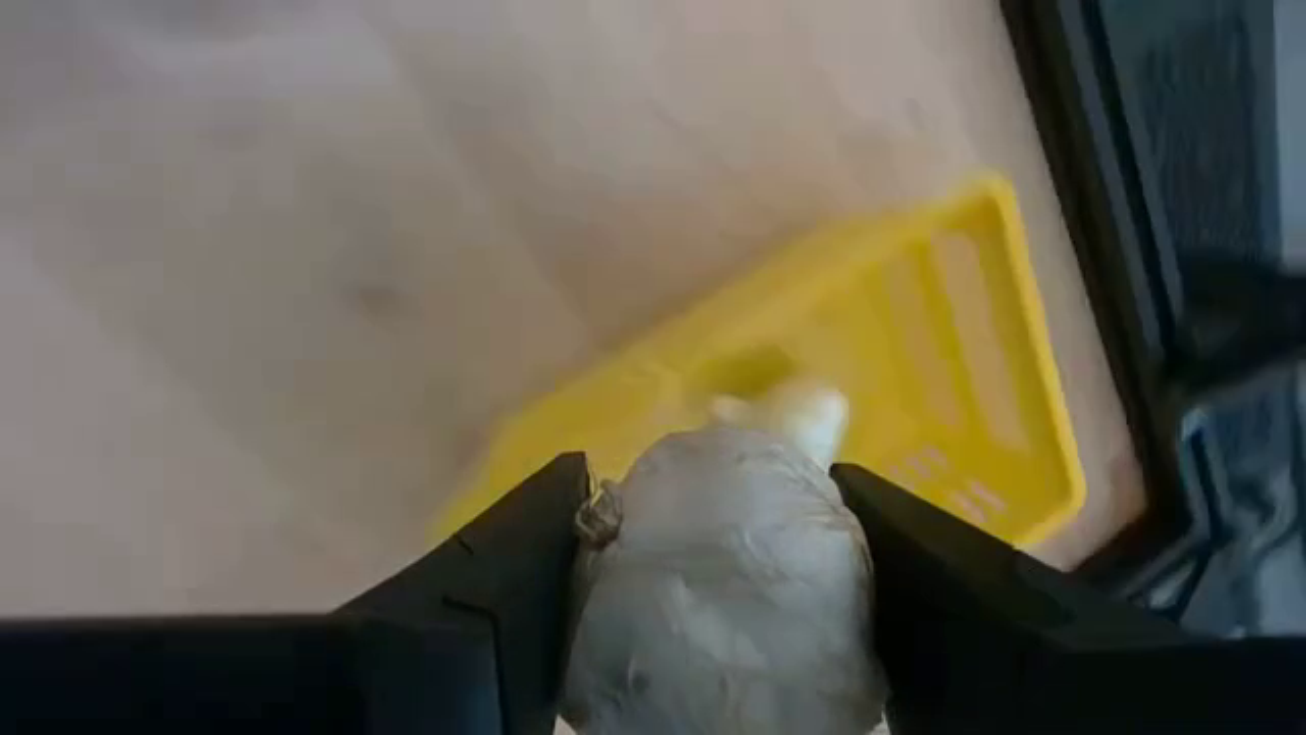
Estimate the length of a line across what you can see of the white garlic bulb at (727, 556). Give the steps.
Actual size ≈ 3.4 cm
Opposite edges: (590, 556), (868, 556)
Apparent size = 868 - 590 = 278 px
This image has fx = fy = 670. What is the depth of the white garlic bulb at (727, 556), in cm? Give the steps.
Distance from the camera = focal length * actual size / apparent size = 670 * 3.4 / 278 = 8.2 cm
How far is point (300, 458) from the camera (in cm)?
18.2
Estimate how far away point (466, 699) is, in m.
0.052
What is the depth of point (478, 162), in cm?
17.2
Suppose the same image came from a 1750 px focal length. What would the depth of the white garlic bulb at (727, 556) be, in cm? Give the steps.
Distance from the camera = focal length * actual size / apparent size = 1750 * 3.4 / 278 = 21.4 cm
